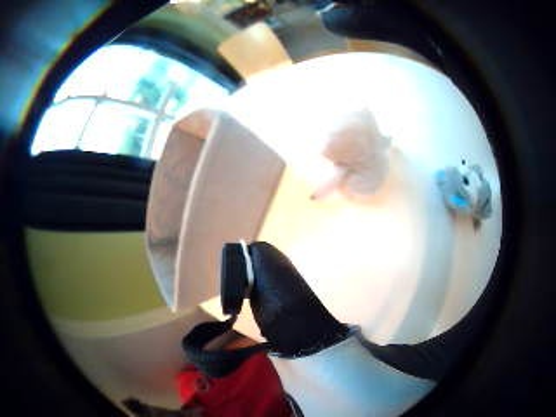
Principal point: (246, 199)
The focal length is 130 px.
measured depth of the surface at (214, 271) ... 199 mm.
